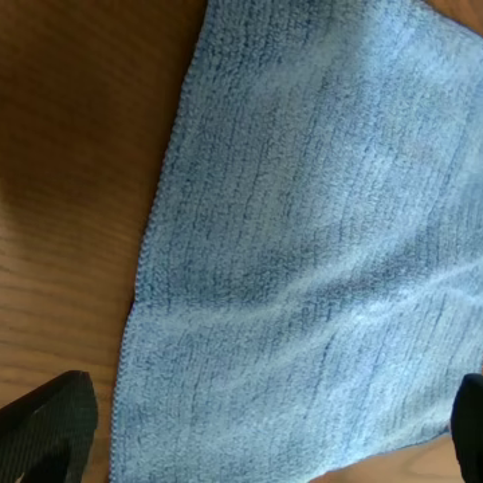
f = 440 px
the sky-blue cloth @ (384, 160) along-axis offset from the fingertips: 6.1 inches
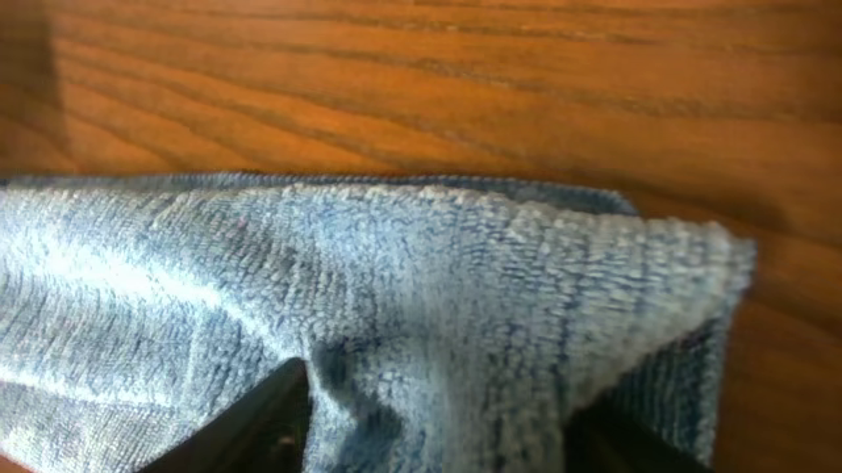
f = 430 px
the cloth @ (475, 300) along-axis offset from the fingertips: 0.3 inches
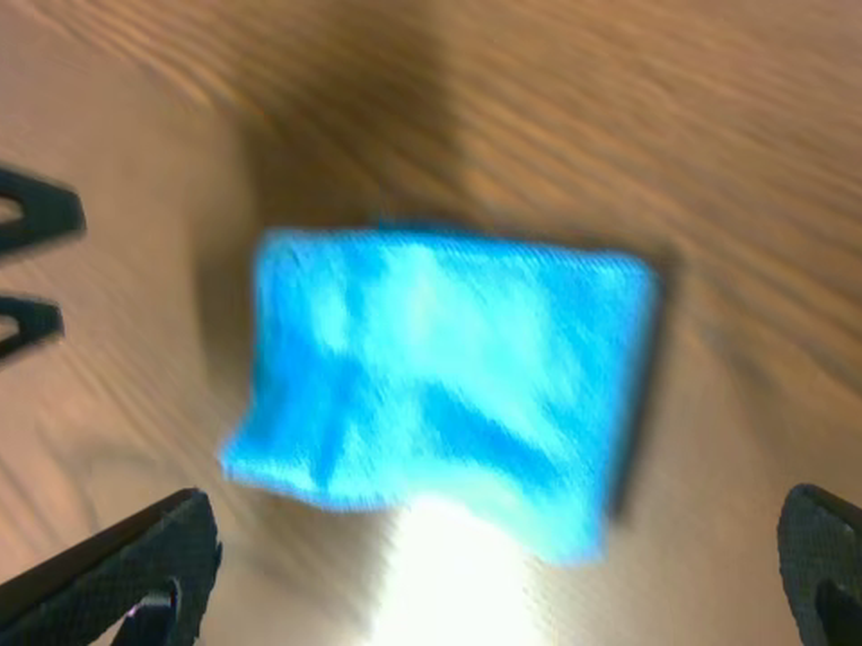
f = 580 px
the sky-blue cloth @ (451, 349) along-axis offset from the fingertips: 5.2 inches
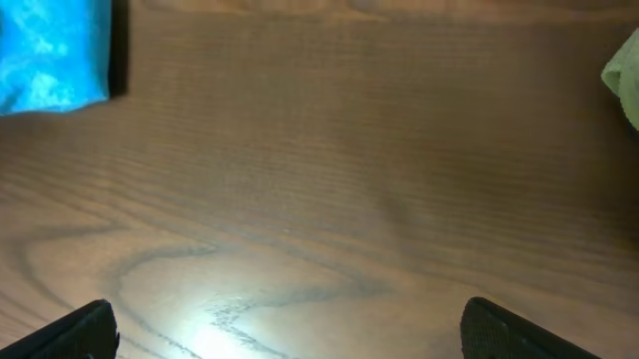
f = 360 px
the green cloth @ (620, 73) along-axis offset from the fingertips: 5.7 inches
